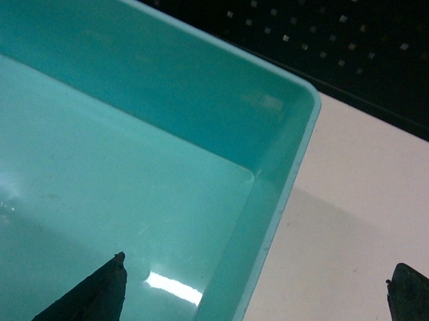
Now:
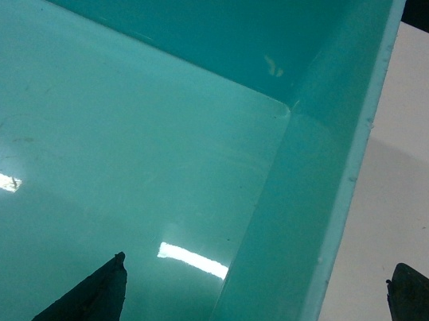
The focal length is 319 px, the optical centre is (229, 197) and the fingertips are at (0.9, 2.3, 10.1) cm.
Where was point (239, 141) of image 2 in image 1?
[214, 201]
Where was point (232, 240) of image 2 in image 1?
[205, 277]
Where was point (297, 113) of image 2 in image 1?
[259, 178]
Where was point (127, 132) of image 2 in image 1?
[128, 191]
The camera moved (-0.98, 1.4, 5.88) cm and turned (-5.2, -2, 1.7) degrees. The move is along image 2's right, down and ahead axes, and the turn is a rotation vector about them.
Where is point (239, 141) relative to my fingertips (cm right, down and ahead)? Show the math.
Match in image 1: (214, 201)
Lens distortion: small
Without the rotation = (214, 201) rotated by (5.2, 2, -1.7) degrees = (225, 172)
Shift in y = 172 - 141 = 31 px
Pixels from centre = 172 - 197 = -25 px
Depth = (focal length * move down - pixels from centre * move ahead) / shift = (319 * 1.4 - (-25) * 5.88) / 31 = (446.6 - (-147)) / 31 = 593.6 / 31 = 19.1 cm
Right of the camera = (x - centre x) * depth / focal length = (239 - 229) * 19.1 / 319 = 0.6 cm
Down from the camera = (y - centre y) * depth / focal length = (141 - 197) * 19.1 / 319 = -3.4 cm
From the fingertips = (right, down, depth) - fingertips = (0.6, -3.4, 19.1) - (0.9, 2.3, 10.1) = (-0.3, -5.7, 9.0) cm
Between the fingers? no
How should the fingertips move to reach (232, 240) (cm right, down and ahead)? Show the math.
Match in image 1: (205, 277)
Lens distortion: small
Without the rotation = (205, 277) rotated by (5.2, 2, -1.7) degrees = (218, 247)
Shift in x = 218 - 232 = -14 px
Pixels from centre = 218 - 229 = -11 px
Depth = (focal length * move right - pixels from centre * move ahead) / shift = (319 * (-0.98) - (-11) * 5.88) / (-14) = (-312.62 - (-64.68)) / (-14) = -247.94 / (-14) = 17.7 cm
Right of the camera = (x - centre x) * depth / focal length = (232 - 229) * 17.7 / 319 = 0.2 cm
Down from the camera = (y - centre y) * depth / focal length = (240 - 197) * 17.7 / 319 = 2.4 cm
From the fingertips = (right, down, depth) - fingertips = (0.2, 2.4, 17.7) - (0.9, 2.3, 10.1) = (-0.7, 0.1, 7.6) cm
Between the fingers? no
